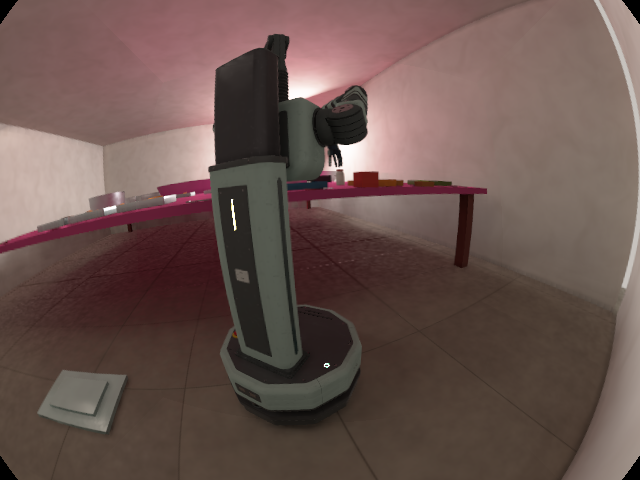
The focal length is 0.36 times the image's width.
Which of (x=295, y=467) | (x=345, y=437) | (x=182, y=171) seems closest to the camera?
(x=295, y=467)

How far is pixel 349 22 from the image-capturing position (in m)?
1.71

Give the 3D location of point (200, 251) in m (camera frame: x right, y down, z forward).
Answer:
(-1.588, 0.153, 2.812)

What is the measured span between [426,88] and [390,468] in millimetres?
3353

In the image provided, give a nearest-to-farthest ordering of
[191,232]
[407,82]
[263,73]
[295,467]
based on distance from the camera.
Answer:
1. [263,73]
2. [295,467]
3. [407,82]
4. [191,232]

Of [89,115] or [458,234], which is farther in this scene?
[89,115]

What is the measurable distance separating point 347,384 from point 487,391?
2.021 feet

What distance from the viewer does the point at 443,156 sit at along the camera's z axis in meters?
2.32

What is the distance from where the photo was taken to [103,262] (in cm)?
241.5

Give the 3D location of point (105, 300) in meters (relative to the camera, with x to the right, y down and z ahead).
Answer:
(-1.920, 0.542, 1.401)

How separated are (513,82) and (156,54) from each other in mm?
3796

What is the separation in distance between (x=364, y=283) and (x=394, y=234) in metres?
1.66

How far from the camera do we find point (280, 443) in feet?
1.83

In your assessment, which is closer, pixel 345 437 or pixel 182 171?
pixel 345 437

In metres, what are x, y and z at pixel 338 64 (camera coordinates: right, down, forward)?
(0.276, -2.622, 2.780)

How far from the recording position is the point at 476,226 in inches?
80.68

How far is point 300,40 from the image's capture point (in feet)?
6.82

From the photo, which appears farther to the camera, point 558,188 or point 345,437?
point 558,188

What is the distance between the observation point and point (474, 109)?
5.713 feet

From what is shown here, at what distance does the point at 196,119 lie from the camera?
459.3 centimetres

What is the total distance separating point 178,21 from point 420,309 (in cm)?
326.5

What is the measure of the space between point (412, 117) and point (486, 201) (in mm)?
1527

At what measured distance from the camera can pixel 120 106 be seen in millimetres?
2552
